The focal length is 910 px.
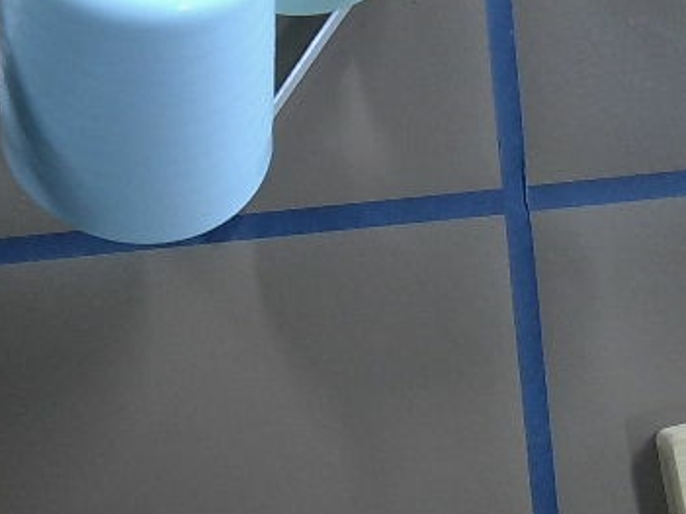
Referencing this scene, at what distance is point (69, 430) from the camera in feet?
1.138

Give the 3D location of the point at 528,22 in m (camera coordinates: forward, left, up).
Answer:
(0.352, -0.071, 0.089)

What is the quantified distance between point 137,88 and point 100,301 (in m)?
0.160

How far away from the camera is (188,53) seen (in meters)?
0.202

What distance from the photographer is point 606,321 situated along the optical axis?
34.5cm

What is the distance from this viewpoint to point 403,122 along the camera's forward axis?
35.2cm

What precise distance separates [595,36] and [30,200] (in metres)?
0.224

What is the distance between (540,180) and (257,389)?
135 mm

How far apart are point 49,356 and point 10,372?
0.052 feet

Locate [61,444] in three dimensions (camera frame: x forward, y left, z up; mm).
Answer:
(347, 107, -71)

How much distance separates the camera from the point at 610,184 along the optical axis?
349mm

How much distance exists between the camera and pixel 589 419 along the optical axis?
13.51 inches

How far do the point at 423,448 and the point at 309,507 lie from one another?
0.049 meters

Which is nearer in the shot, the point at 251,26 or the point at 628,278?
the point at 251,26

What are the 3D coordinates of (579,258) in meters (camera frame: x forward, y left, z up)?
(0.347, -0.091, -0.001)

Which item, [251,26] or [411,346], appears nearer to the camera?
[251,26]

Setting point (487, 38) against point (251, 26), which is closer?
point (251, 26)

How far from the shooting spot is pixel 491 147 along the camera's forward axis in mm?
350

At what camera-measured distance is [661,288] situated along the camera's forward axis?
0.345m

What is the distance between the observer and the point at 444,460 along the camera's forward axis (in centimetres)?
34.3

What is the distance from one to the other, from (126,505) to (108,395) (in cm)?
4.2
